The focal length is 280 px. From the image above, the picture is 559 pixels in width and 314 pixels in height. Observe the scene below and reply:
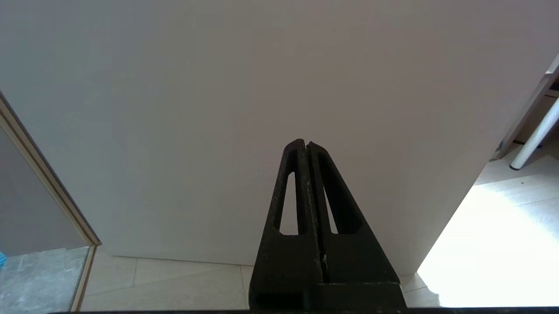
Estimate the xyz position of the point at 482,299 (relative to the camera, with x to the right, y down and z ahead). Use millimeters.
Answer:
(589, 405, 822)

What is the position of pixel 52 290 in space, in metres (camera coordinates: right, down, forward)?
(-0.654, 0.363, 0.787)

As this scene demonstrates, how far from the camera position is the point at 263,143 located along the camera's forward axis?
560mm

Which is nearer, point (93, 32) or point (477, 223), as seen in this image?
point (93, 32)

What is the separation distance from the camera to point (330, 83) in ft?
1.55

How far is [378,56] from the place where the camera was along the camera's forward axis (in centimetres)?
44.0

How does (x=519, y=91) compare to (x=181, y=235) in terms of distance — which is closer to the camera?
(x=519, y=91)

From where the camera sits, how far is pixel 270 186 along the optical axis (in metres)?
0.63

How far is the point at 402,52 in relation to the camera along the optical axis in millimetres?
435

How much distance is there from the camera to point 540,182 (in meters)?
1.17

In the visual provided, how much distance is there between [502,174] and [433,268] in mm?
630

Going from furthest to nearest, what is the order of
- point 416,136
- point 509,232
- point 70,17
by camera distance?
point 509,232 > point 416,136 > point 70,17

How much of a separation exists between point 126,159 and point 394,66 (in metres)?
0.56

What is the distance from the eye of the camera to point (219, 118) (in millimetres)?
529

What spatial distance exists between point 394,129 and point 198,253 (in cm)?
65.0

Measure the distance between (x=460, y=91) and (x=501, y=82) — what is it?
0.06 meters

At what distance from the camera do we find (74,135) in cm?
56.8

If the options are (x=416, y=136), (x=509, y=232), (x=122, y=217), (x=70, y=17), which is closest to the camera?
(x=70, y=17)

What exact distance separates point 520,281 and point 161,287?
1.10 metres

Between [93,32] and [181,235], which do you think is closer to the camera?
[93,32]

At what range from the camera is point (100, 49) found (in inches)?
17.73

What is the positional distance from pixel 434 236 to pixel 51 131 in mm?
925

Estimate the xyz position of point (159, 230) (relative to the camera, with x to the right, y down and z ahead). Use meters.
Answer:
(-0.341, 0.190, 0.774)
